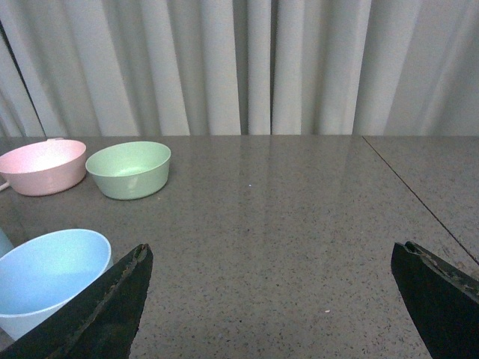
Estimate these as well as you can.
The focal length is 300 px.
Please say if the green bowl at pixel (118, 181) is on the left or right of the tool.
left
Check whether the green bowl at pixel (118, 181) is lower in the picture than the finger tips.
no
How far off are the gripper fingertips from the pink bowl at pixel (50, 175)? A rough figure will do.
approximately 407 mm
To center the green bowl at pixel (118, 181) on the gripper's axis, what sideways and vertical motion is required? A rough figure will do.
left by 165 mm / down by 120 mm
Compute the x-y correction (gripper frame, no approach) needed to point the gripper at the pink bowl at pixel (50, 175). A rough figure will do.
left by 269 mm / down by 124 mm
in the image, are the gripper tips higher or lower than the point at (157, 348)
higher
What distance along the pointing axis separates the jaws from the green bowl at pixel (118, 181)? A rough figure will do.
approximately 255 mm
